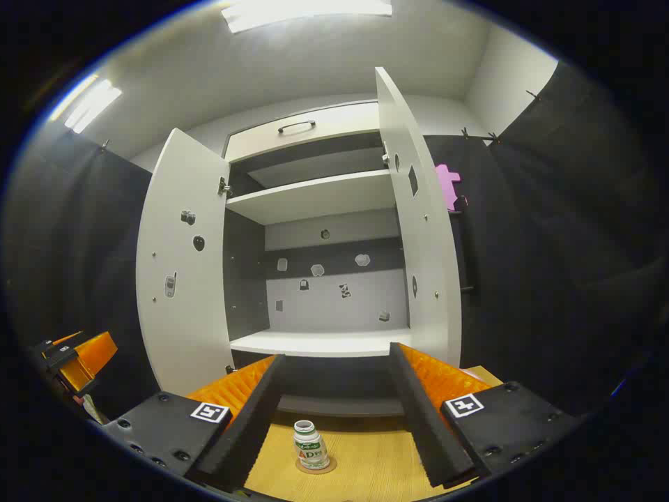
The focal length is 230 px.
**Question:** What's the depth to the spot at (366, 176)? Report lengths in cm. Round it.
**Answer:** Approximately 53 centimetres.

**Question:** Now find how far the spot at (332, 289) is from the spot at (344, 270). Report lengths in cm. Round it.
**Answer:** Somewhere around 9 centimetres.

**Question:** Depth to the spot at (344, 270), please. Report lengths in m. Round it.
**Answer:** Maybe 0.80 metres.

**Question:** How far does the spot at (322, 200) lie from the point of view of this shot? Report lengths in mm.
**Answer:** Its depth is about 680 millimetres.

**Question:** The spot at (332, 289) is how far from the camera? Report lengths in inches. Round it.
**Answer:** About 31 inches.

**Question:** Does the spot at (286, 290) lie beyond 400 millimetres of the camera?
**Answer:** Yes

